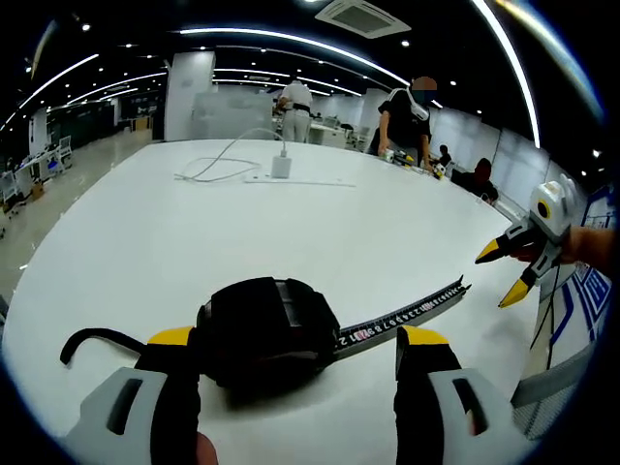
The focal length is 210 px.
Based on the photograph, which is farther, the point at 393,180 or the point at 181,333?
the point at 393,180

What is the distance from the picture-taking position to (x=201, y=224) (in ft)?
0.911

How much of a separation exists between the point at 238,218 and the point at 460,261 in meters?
0.423

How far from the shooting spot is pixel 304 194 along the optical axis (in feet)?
1.405

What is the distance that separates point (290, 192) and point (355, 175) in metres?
0.309

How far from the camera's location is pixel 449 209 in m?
0.606

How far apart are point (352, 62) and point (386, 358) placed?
561.6cm

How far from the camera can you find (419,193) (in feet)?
2.206

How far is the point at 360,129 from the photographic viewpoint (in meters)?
5.245

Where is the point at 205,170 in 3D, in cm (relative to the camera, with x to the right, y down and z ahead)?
(-25.1, -16.7, 46.3)

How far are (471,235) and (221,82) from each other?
7017 mm

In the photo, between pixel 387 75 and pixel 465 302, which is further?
pixel 387 75

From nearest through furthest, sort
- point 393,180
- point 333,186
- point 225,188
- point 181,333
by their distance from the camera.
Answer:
point 181,333 → point 225,188 → point 333,186 → point 393,180

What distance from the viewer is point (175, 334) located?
79mm

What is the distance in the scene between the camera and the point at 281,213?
343mm

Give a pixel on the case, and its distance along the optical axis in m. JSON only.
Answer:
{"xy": [266, 330], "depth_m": 0.083}

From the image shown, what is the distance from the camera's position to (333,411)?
0.365 feet

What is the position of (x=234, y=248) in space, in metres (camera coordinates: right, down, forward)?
(-0.088, 0.015, 0.249)
